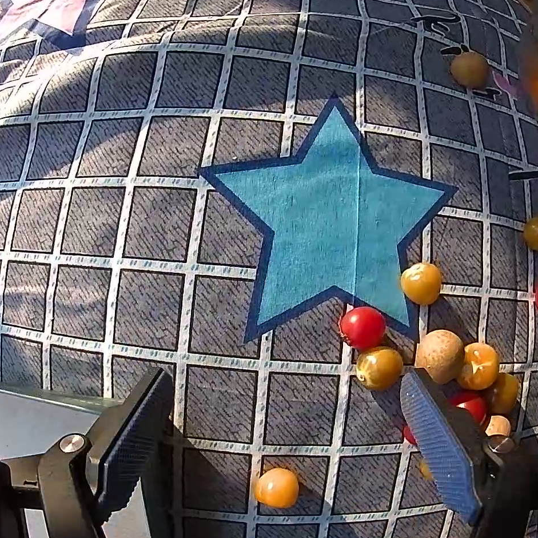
If the image is revealed gradually from the bottom up, which of the blue star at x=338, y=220 or the red cherry tomato at x=363, y=326 appears last?
the blue star

If this photo were rotated 90 degrees counterclockwise, would the red cherry tomato at x=363, y=326 end up nearer the top or bottom?
top

